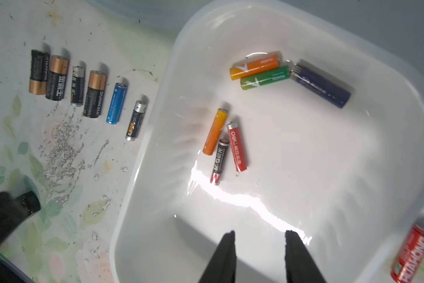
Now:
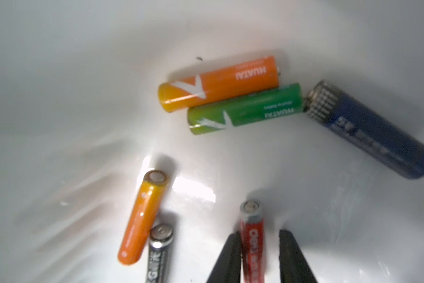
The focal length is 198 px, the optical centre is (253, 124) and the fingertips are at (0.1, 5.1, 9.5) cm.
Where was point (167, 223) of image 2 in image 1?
[225, 138]
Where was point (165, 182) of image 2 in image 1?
[226, 112]
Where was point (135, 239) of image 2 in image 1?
[212, 140]
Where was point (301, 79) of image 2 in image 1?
[288, 63]
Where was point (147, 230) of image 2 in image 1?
[217, 137]
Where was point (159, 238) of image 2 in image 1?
[222, 141]
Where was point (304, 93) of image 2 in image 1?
[290, 69]
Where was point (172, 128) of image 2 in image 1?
[233, 88]
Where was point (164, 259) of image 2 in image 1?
[224, 153]
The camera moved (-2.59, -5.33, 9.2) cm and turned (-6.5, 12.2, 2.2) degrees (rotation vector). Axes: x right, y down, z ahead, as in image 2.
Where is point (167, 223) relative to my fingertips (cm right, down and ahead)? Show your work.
In image 1: (225, 138)
Lens distortion: small
Corrected for the turn = (225, 138) rotated by (6.5, -12.2, -2.2) degrees = (180, 118)
Disparity in y = 118 − 223 = -105 px
Pixels from centre = 118 − 124 = -6 px
Depth = (focal length × move down − pixels from centre × move ahead) / disparity = (198 × (-5.33) − (-6) × 9.2) / (-105) = (-1055.34 − (-55.2)) / (-105) = -1000.14 / (-105) = 9.5 cm
Right of the camera ≈ -4.1 cm
Down from the camera ≈ 4.4 cm
From the fingertips = (right, down, depth) − fingertips = (-4.1, 4.4, 9.5) − (0.1, 5.1, 9.5) = (-4.2, -0.7, 0.0) cm
If I closed now, would that point be between the fingertips? maybe
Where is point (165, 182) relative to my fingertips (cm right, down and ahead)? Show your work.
In image 1: (226, 112)
Lens distortion: small
Corrected for the turn = (226, 112) rotated by (6.5, -12.2, -2.2) degrees = (179, 90)
Disparity in y = 90 − 182 = -92 px
Pixels from centre = 90 − 124 = -34 px
Depth = (focal length × move down − pixels from centre × move ahead) / disparity = (198 × (-5.33) − (-34) × 9.2) / (-92) = (-1055.34 − (-312.8)) / (-92) = -742.54 / (-92) = 8.1 cm
Right of the camera ≈ -3.6 cm
Down from the camera ≈ 2.2 cm
From the fingertips = (right, down, depth) − fingertips = (-3.6, 2.2, 8.1) − (0.1, 5.1, 9.5) = (-3.7, -2.9, -1.4) cm
If I closed now, would that point be between the fingertips? no
